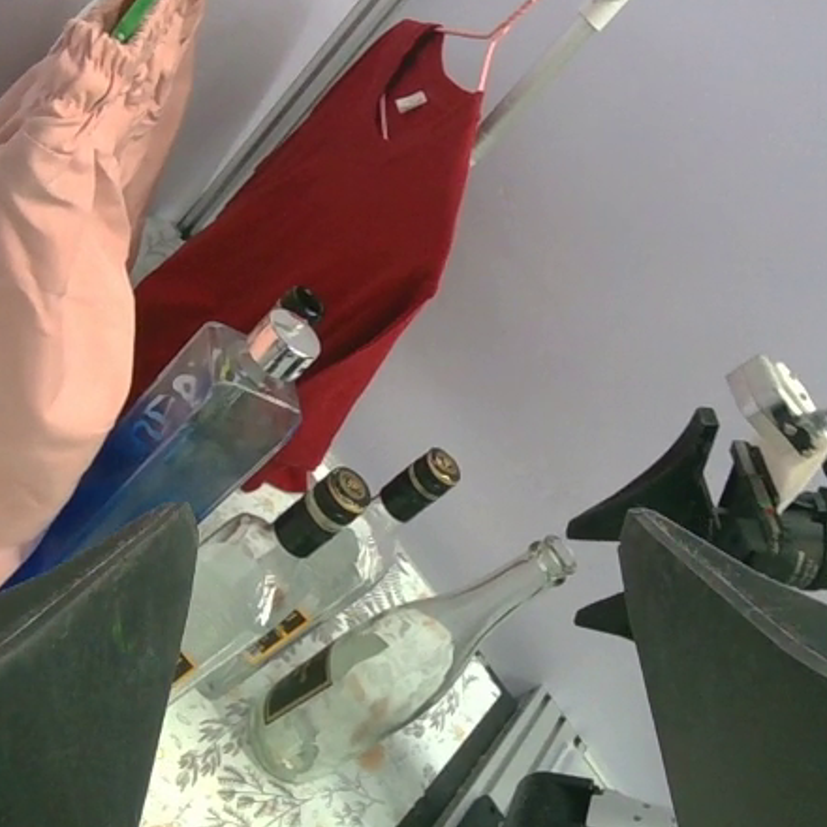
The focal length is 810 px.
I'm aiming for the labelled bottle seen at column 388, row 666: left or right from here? Left.
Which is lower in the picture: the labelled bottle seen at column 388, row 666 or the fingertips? The labelled bottle seen at column 388, row 666.
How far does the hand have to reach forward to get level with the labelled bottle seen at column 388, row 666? Approximately 15.2 cm.
